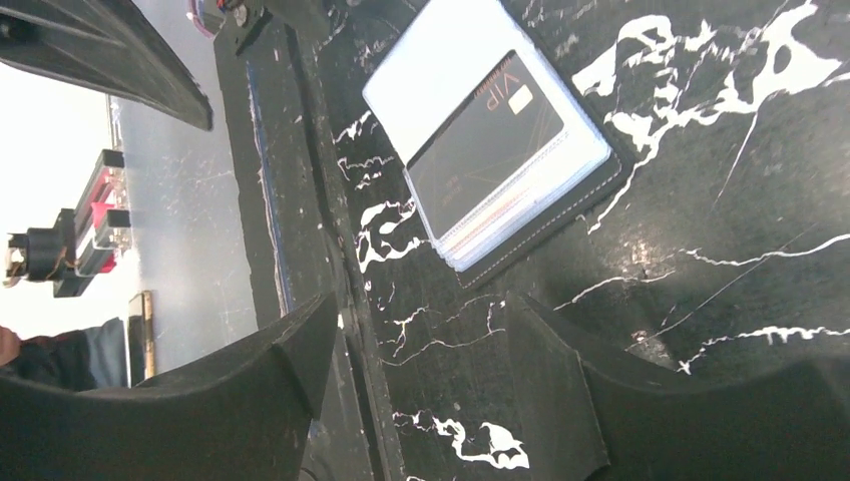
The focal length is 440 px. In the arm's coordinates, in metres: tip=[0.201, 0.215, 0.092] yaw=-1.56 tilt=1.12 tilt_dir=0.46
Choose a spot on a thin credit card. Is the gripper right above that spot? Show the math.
Thin credit card: at (505, 122)
Going straight down, the gripper lands at: (532, 292)
Offset right in the picture ≈ 0.000 m
Offset up in the picture ≈ 0.079 m
Picture right, in the arm's axes = (cos(yaw), sin(yaw)) = (cos(-1.56), sin(-1.56)) = (0.011, -1.000)
Picture up, in the arm's axes = (-sin(yaw), cos(yaw)) = (1.000, 0.011)
Move = offset right × picture right + offset up × picture up = 0.000 × (0.011, -1.000) + 0.079 × (1.000, 0.011) = (0.079, 0.001) m
Target = tip + move = (0.201, 0.215) + (0.079, 0.001) = (0.280, 0.216) m
Length of the move = √(0.079² + 0.001²) = 0.079 m
Lined up (within 0.02 m)? 0.079 ≥ 0.02, so no
